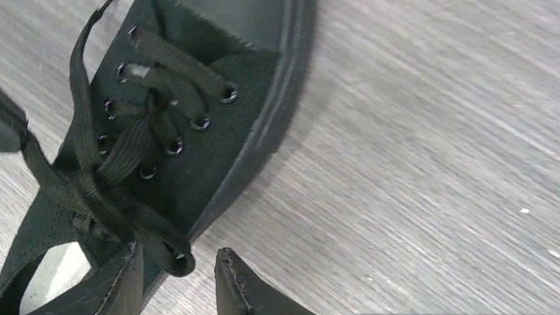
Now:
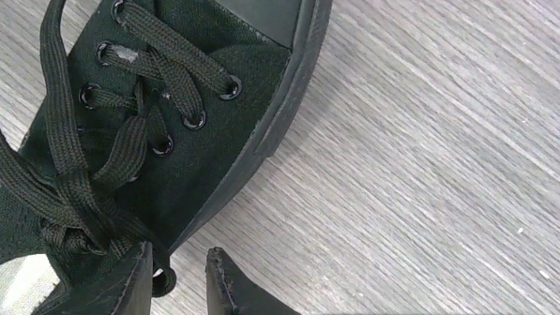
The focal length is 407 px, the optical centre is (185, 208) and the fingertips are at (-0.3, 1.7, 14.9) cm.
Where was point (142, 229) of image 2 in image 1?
[157, 218]
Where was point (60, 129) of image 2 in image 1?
[82, 136]
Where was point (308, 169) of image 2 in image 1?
[311, 163]
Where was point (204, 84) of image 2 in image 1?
[205, 91]
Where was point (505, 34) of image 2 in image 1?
[490, 26]
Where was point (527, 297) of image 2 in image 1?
[538, 277]
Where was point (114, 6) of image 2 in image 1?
[129, 32]
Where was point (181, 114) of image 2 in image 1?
[188, 118]
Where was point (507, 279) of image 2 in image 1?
[516, 260]
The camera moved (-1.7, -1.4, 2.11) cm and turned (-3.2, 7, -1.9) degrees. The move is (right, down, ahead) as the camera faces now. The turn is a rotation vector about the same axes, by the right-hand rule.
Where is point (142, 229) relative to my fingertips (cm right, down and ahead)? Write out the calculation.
Match in image 1: (157, 218)
Lens distortion: small
Corrected for the turn = (157, 218) rotated by (3.2, -7, 1.9) degrees = (106, 193)
Disparity in x = 106 − 142 = -36 px
Pixels from centre = 106 − 185 = -79 px
Depth = (focal length × move right − pixels from centre × move ahead) ÷ disparity = (407 × (-1.7) − (-79) × 2.11) ÷ (-36) = (-691.9 − (-166.69)) ÷ (-36) = -525.21 ÷ (-36) = 14.6 cm
Right of the camera = (x − centre x) × depth ÷ focal length = (142 − 185) × 14.6 ÷ 407 = -1.5 cm
Down from the camera = (y − centre y) × depth ÷ focal length = (229 − 208) × 14.6 ÷ 407 = 0.8 cm
Offset = (right, down, depth) − fingertips = (-1.5, 0.8, 14.6) − (-0.3, 1.7, 14.9) = (-1.2, -0.9, -0.3) cm
Between the fingers? maybe
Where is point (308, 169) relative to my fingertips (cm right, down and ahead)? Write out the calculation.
Match in image 1: (311, 163)
Lens distortion: small
Corrected for the turn = (311, 163) rotated by (3.2, -7, 1.9) degrees = (261, 145)
Disparity in x = 261 − 308 = -47 px
Pixels from centre = 261 − 185 = 76 px
Depth = (focal length × move right − pixels from centre × move ahead) ÷ disparity = (407 × (-1.7) − 76 × 2.11) ÷ (-47) = (-691.9 − 160.36) ÷ (-47) = -852.26 ÷ (-47) = 18.1 cm
Right of the camera = (x − centre x) × depth ÷ focal length = (308 − 185) × 18.1 ÷ 407 = 5.5 cm
Down from the camera = (y − centre y) × depth ÷ focal length = (169 − 208) × 18.1 ÷ 407 = -1.7 cm
Offset = (right, down, depth) − fingertips = (5.5, -1.7, 18.1) − (-0.3, 1.7, 14.9) = (5.8, -3.4, 3.2) cm
Between the fingers? no
